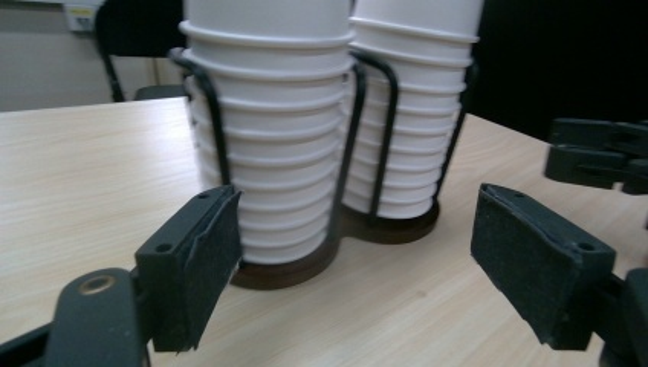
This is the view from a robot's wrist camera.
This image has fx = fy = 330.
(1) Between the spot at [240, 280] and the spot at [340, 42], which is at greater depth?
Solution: I think the spot at [240, 280].
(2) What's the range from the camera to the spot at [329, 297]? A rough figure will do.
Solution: I'd estimate 0.21 meters.
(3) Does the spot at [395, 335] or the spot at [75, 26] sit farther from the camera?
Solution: The spot at [75, 26] lies farther out.
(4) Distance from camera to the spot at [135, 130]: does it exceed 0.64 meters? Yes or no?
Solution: No
